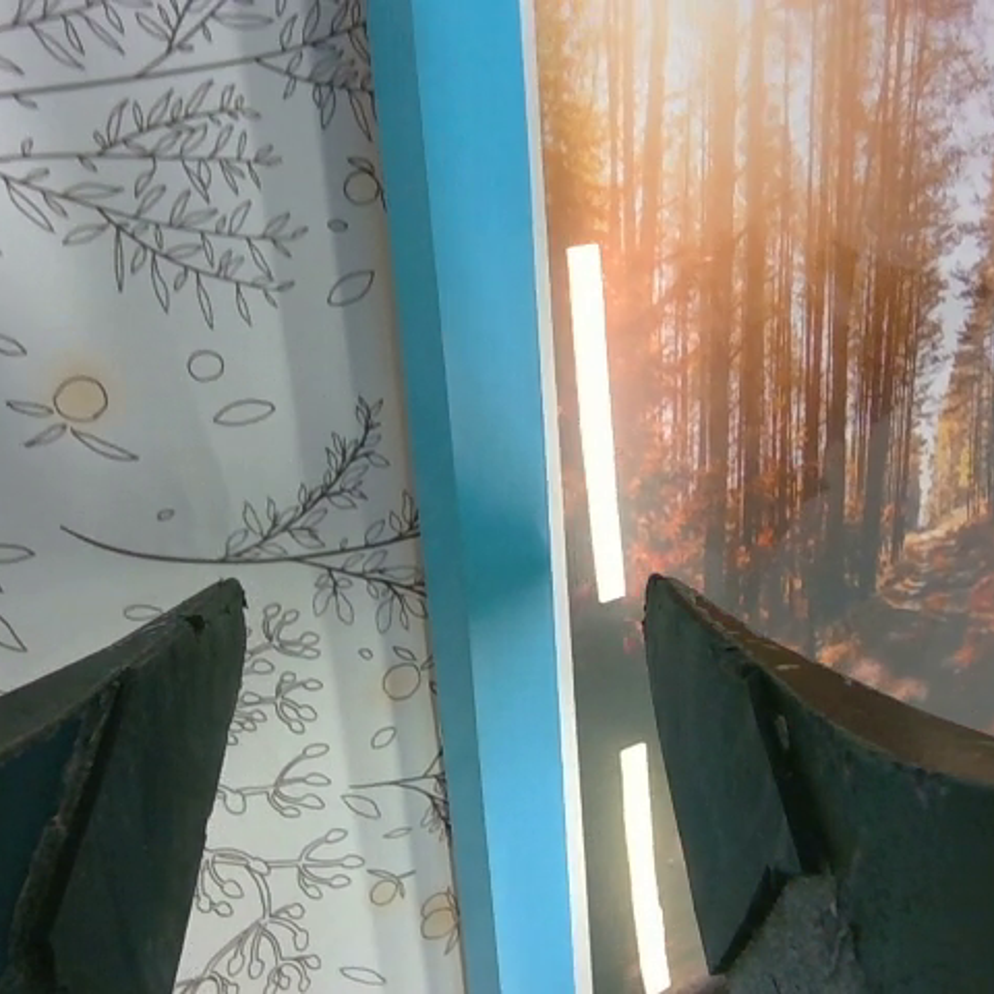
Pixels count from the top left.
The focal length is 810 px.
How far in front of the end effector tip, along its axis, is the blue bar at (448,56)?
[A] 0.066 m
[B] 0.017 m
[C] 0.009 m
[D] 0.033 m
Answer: A
